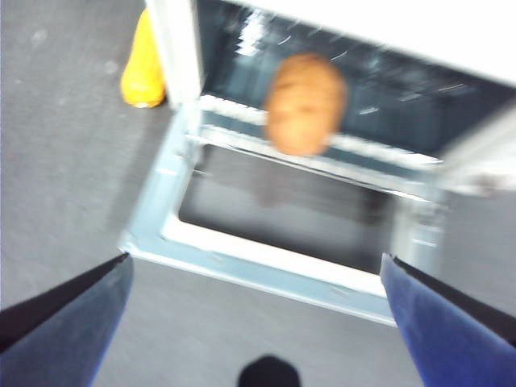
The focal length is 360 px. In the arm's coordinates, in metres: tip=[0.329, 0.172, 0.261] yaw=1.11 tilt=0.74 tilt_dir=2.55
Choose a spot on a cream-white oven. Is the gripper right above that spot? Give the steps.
Cream-white oven: at (173, 48)
Where the gripper would land: (231, 304)
Offset right in the picture ≈ -0.060 m
Offset up in the picture ≈ 0.179 m
Picture right, in the arm's axes = (cos(yaw), sin(yaw)) = (cos(1.11), sin(1.11)) = (0.445, 0.896)
Picture up, in the arm's axes = (-sin(yaw), cos(yaw)) = (-0.896, 0.445)
Move = offset right × picture right + offset up × picture up = -0.060 × (0.445, 0.896) + 0.179 × (-0.896, 0.445) = (-0.187, 0.026) m
Target = tip + move = (0.329, 0.172) + (-0.187, 0.026) = (0.142, 0.198) m
Distance to move = √((-0.187)² + 0.026²) = 0.189 m
Lined up (within 0.02 m)? 0.189 ≥ 0.02, so no
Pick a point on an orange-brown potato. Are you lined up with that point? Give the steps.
Orange-brown potato: at (305, 101)
Where the gripper would land: (231, 304)
Offset right in the picture ≈ 0.042 m
Offset up in the picture ≈ 0.139 m
Picture right, in the arm's axes = (cos(yaw), sin(yaw)) = (cos(1.11), sin(1.11)) = (0.445, 0.896)
Picture up, in the arm's axes = (-sin(yaw), cos(yaw)) = (-0.896, 0.445)
Move = offset right × picture right + offset up × picture up = 0.042 × (0.445, 0.896) + 0.139 × (-0.896, 0.445) = (-0.106, 0.099) m
Target = tip + move = (0.329, 0.172) + (-0.106, 0.099) = (0.223, 0.271) m
Distance to move = √((-0.106)² + 0.099²) = 0.145 m
Lined up (within 0.02 m)? 0.145 ≥ 0.02, so no
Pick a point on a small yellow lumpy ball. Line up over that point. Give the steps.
Small yellow lumpy ball: at (143, 72)
Where the gripper would land: (231, 304)
Offset right in the picture ≈ -0.104 m
Offset up in the picture ≈ 0.220 m
Picture right, in the arm's axes = (cos(yaw), sin(yaw)) = (cos(1.11), sin(1.11)) = (0.445, 0.896)
Picture up, in the arm's axes = (-sin(yaw), cos(yaw)) = (-0.896, 0.445)
Move = offset right × picture right + offset up × picture up = -0.104 × (0.445, 0.896) + 0.220 × (-0.896, 0.445) = (-0.243, 0.005) m
Target = tip + move = (0.329, 0.172) + (-0.243, 0.005) = (0.086, 0.177) m
Distance to move = √((-0.243)² + 0.005²) = 0.243 m
Lined up to begin with (within 0.02 m)? 0.243 ≥ 0.02, so no
